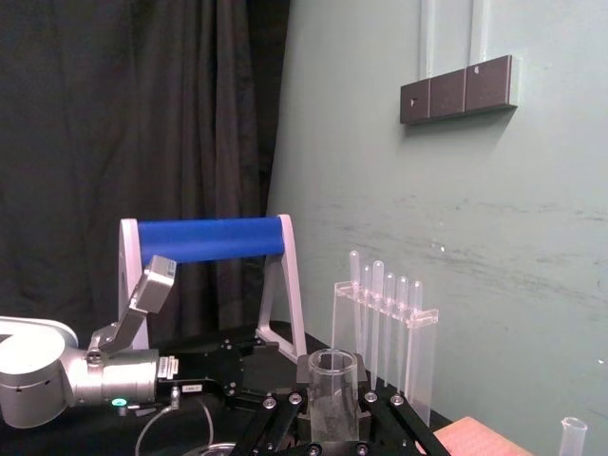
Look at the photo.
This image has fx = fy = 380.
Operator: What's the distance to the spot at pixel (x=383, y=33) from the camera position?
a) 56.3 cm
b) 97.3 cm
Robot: b
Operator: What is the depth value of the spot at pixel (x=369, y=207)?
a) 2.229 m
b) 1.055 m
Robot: b
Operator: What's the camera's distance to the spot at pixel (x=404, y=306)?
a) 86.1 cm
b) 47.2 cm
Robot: b
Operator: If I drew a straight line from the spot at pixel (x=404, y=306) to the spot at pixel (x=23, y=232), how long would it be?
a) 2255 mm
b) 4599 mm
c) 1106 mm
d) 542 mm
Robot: c
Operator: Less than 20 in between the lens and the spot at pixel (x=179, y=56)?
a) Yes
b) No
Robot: b
